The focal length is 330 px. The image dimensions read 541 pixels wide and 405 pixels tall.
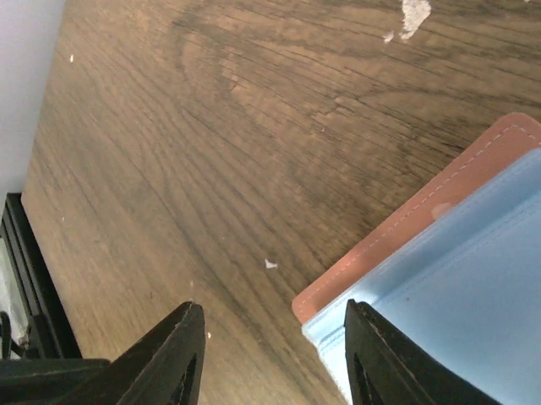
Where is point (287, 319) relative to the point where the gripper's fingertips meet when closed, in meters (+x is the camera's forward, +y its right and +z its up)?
(0.052, 0.007, -0.018)

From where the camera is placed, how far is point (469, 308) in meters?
0.090

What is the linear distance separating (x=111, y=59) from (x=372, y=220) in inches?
9.79

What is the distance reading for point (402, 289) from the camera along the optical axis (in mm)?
101

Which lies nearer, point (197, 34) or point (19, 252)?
point (197, 34)

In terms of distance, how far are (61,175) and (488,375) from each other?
36.8 centimetres

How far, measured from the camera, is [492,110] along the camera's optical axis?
0.325 feet

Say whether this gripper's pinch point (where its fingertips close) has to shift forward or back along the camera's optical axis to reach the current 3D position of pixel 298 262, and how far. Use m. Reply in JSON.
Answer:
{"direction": "forward", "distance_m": 0.049}

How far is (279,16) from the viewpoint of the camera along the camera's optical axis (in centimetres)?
15.3

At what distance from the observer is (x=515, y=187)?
0.273 feet

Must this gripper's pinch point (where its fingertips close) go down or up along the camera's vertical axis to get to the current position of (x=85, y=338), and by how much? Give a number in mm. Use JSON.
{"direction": "down", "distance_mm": 86}

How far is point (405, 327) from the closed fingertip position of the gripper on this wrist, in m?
0.041

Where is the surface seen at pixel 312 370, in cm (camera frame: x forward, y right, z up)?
(13.9, 1.8, -7.1)

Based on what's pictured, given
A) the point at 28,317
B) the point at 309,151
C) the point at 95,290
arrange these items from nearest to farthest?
the point at 309,151 → the point at 95,290 → the point at 28,317

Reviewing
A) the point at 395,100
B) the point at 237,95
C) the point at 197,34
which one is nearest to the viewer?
the point at 395,100

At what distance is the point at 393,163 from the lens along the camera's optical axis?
11.8cm

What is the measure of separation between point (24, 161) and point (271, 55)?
448mm

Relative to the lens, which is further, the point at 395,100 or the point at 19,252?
the point at 19,252

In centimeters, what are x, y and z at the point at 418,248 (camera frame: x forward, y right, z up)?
(9.7, 4.4, -1.4)

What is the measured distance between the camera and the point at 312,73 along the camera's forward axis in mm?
141

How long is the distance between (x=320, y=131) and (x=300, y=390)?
0.112m

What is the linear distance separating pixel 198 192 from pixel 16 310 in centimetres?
39.6

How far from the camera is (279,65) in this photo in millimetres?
152

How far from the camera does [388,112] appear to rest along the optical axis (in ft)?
0.392

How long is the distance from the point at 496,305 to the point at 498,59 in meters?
0.072

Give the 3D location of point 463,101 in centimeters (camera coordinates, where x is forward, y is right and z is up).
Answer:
(10.4, 6.2, 3.2)

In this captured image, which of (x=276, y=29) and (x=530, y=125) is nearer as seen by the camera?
(x=530, y=125)
